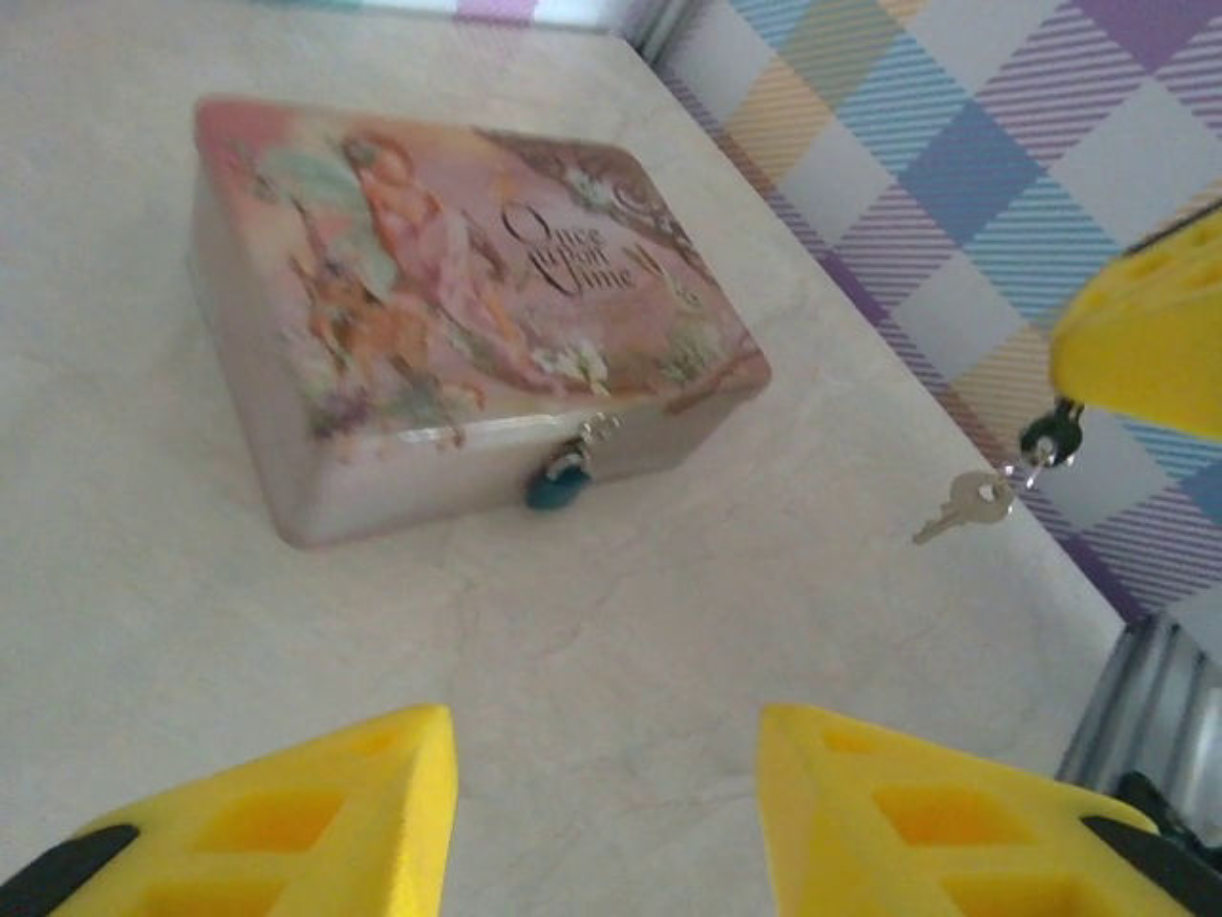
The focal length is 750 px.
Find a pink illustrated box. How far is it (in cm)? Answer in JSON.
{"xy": [440, 268], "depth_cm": 31.9}
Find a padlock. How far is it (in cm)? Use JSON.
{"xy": [560, 476], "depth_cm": 34.7}
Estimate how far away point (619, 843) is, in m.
0.31
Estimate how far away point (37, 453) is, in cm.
28.5
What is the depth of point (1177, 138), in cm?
54.8
